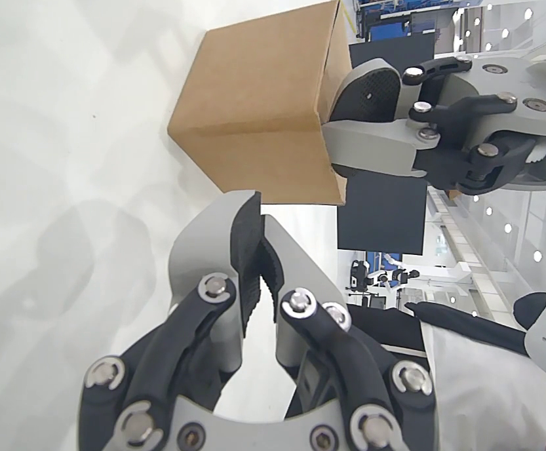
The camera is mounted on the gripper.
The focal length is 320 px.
In this picture, how far from the camera is the carton near <255, 131>? Measure in inches.
Answer: 5.9 inches
Give the 3D distance separating the carton near <255, 131> and point <282, 22>. Measure in inches.
Answer: 2.8 inches
If I'm looking through this camera, how far away is point <282, 22>? Measure in inches.
Answer: 6.6 inches
